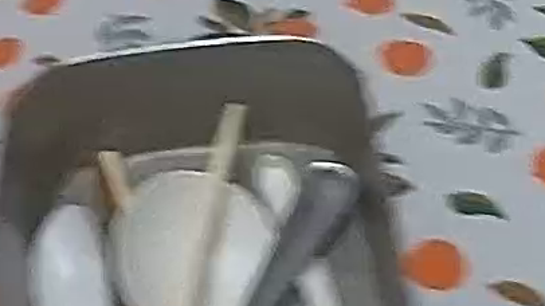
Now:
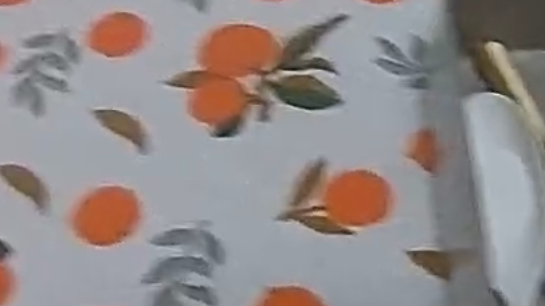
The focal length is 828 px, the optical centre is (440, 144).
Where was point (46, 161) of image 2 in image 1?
out of view
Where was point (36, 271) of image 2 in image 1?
out of view
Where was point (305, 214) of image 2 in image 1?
out of view
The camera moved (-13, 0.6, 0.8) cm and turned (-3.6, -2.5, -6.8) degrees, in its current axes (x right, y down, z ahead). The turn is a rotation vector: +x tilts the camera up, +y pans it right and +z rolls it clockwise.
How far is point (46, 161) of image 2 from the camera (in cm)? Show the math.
Same point in image 1: out of view, so can't triangulate
Depth by eye ≈ 24.8 cm
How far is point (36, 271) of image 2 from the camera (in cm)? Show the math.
Same point in image 1: out of view, so can't triangulate
Depth by eye ≈ 22.6 cm
